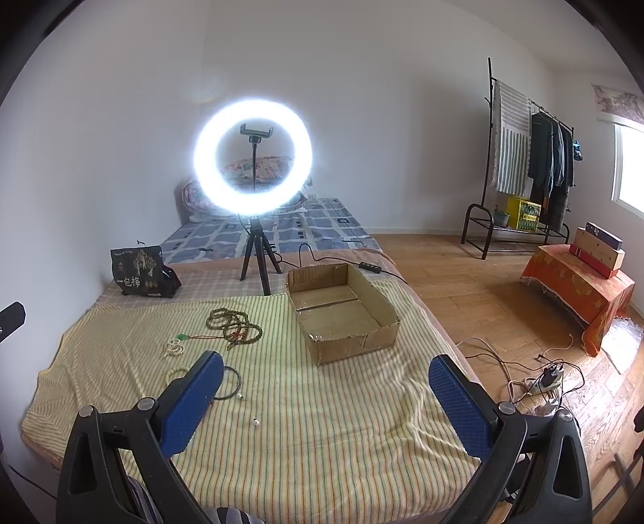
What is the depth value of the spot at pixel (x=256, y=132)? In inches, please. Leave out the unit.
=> 17.7
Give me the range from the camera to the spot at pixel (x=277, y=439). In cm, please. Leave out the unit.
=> 29.3
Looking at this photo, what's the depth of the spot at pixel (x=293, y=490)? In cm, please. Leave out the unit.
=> 22.7
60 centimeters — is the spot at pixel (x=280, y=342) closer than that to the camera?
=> Yes.
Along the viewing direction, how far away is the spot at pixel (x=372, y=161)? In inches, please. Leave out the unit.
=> 68.4
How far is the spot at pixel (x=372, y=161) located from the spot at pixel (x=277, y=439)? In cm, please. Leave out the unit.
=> 189.2
